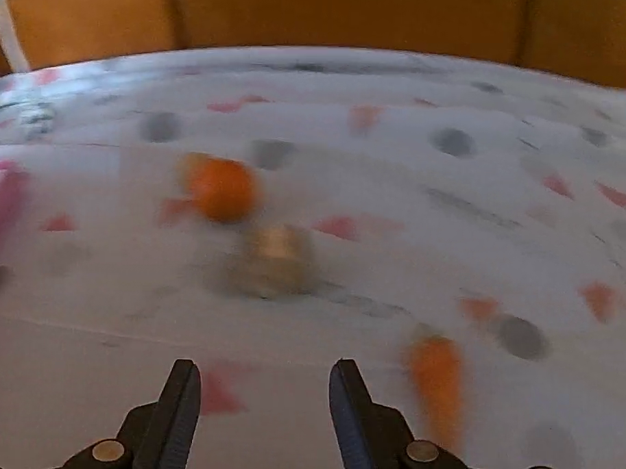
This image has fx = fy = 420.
* **object width the orange located at <221, 186>:** 4.1 cm
